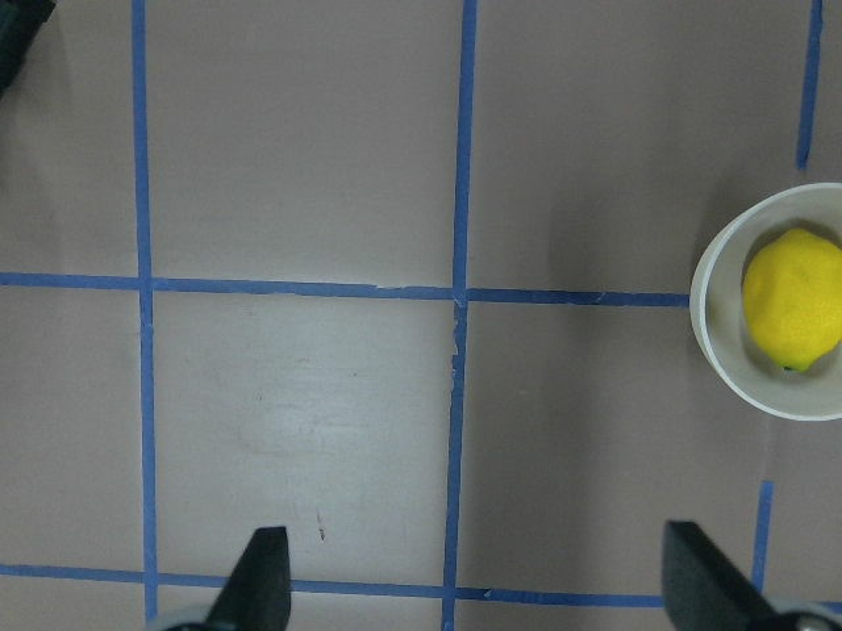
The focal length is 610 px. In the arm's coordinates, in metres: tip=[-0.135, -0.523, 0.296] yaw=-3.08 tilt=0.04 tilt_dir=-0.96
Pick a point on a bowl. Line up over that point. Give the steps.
Bowl: pixel (808, 395)
Where the gripper would land: (453, 362)
Gap right in the image ≈ 0.241 m
Gap up in the image ≈ -0.019 m
Image right, in the arm's axes = (cos(yaw), sin(yaw)) = (cos(-3.08), sin(-3.08)) = (-0.998, -0.062)
Image up, in the arm's axes = (-sin(yaw), cos(yaw)) = (0.062, -0.998)
Move = gap right × image right + gap up × image up = 0.241 × (-0.998, -0.062) + (-0.019) × (0.062, -0.998) = (-0.242, 0.004) m
Target = tip + move = (-0.135, -0.523) + (-0.242, 0.004) = (-0.377, -0.519) m
Distance to move = √((-0.242)² + 0.004²) = 0.242 m
Lined up already (within 0.02 m)? 0.242 ≥ 0.02, so no
